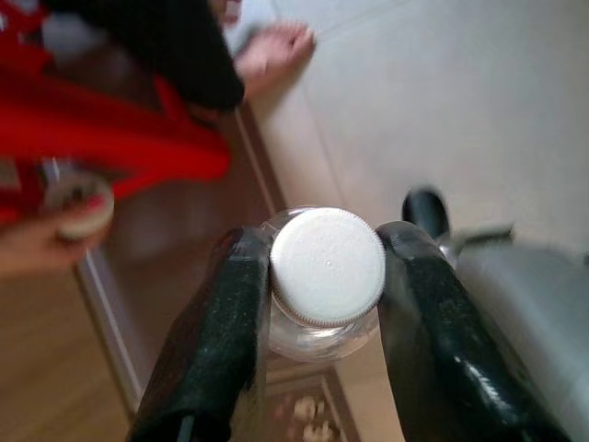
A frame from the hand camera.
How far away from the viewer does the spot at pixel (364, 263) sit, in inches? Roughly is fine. 3 in
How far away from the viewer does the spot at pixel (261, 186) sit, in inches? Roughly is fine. 27 in
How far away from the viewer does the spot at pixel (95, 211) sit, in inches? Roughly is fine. 14 in
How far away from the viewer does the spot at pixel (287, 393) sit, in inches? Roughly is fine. 29 in
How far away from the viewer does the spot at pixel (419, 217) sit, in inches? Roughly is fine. 24 in
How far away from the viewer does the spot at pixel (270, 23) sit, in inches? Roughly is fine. 26 in
